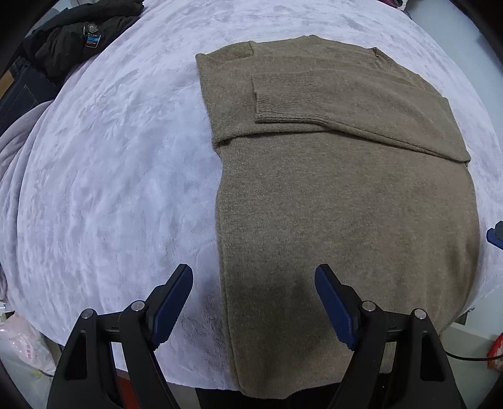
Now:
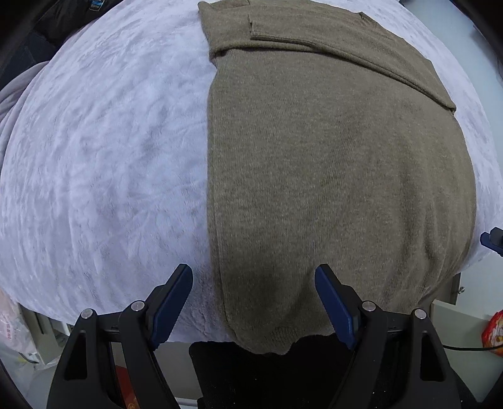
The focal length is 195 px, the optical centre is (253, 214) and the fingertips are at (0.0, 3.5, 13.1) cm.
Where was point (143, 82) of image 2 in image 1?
[148, 174]
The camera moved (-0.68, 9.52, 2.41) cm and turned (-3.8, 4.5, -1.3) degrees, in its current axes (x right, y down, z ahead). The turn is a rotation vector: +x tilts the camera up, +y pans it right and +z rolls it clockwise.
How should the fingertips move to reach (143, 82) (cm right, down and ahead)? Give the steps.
In image 1: (148, 174)
Lens distortion: too large to triangulate
Depth by eye ≈ 16.1 cm
Right of the camera ≈ -12.9 cm
Down from the camera ≈ -15.4 cm
Offset = (right, down, depth) - fingertips = (-12.9, -15.4, 16.1) - (0.0, 3.5, 13.1) = (-12.9, -18.9, 3.0) cm
Would the fingertips close on that exact spot? no
